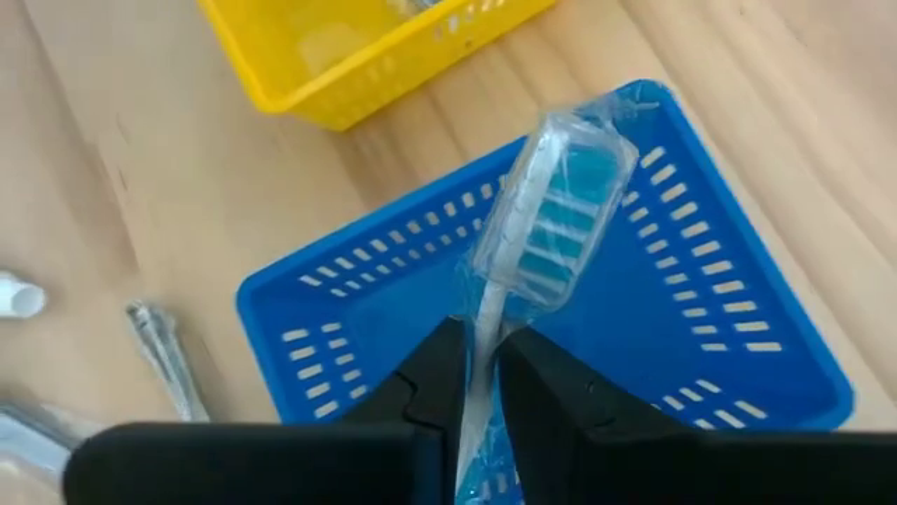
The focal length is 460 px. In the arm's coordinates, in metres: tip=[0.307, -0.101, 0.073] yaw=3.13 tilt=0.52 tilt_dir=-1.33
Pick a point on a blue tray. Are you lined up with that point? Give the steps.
Blue tray: pixel (708, 344)
Where the gripper would land: (499, 327)
Gap right in the image ≈ 0.078 m
Gap up in the image ≈ -0.006 m
Image right, in the arm's axes = (cos(yaw), sin(yaw)) = (cos(3.13), sin(3.13)) = (-1.000, 0.012)
Image up, in the arm's axes = (-sin(yaw), cos(yaw)) = (-0.012, -1.000)
Move = gap right × image right + gap up × image up = 0.078 × (-1.000, 0.012) + (-0.006) × (-0.012, -1.000) = (-0.078, 0.007) m
New position = tip + move = (0.307, -0.101) + (-0.078, 0.007) = (0.229, -0.094) m
Length of the move = √((-0.078)² + 0.007²) = 0.078 m
Lined up (within 0.02 m)? 0.078 ≥ 0.02, so no
